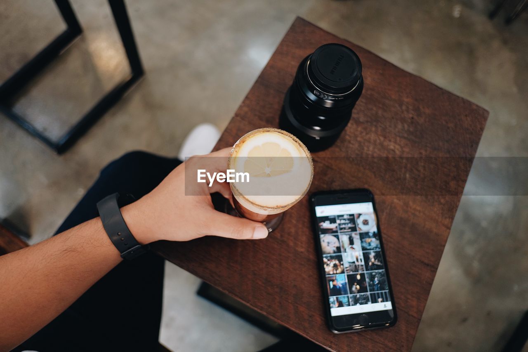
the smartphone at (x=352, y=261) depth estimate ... 15.6 inches
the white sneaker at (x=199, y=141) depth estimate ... 28.9 inches
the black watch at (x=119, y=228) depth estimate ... 15.0 inches
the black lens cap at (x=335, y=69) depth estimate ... 13.3 inches
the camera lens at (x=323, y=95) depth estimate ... 13.5 inches
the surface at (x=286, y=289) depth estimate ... 15.3 inches
